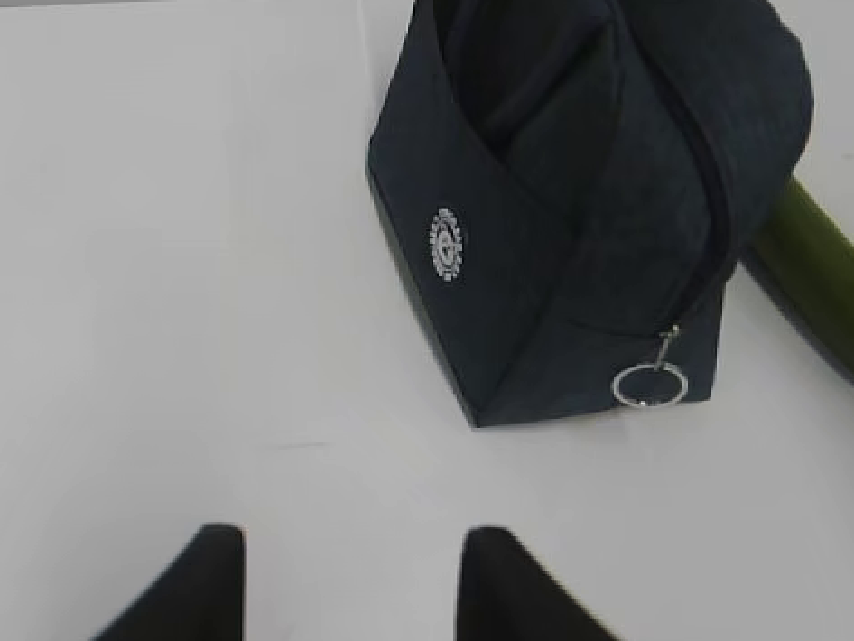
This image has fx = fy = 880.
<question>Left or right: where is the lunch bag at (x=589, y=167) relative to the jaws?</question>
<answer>right</answer>
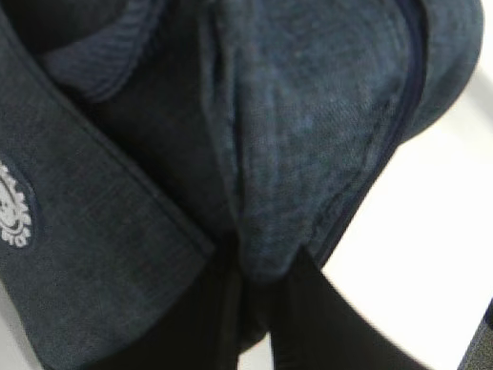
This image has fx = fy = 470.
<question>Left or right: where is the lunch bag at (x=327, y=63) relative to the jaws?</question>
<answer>right</answer>
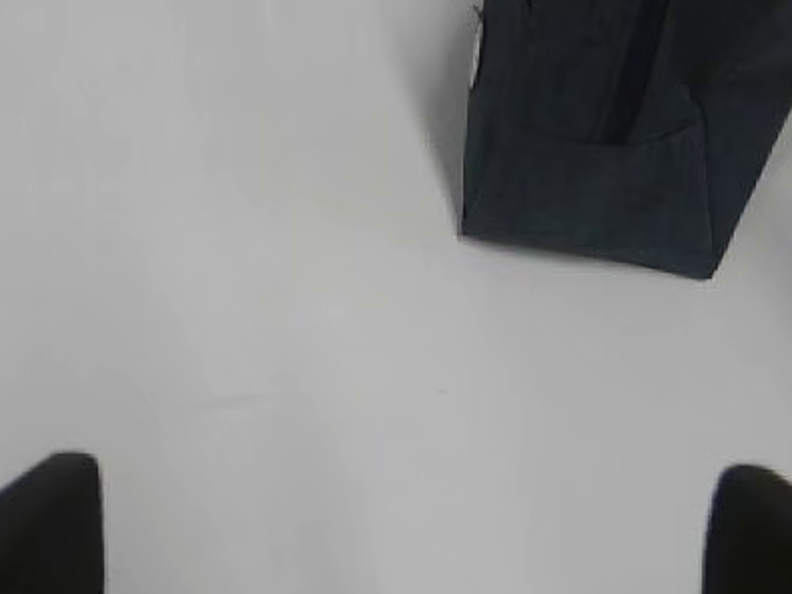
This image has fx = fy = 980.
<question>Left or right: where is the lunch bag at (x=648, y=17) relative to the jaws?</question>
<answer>right</answer>
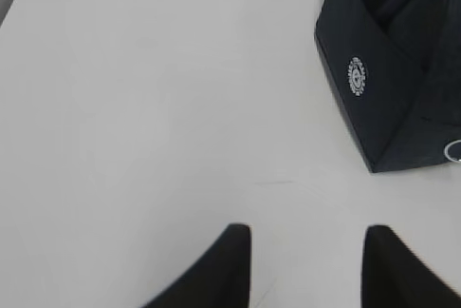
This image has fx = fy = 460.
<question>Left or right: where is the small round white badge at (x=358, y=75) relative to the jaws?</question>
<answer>right</answer>
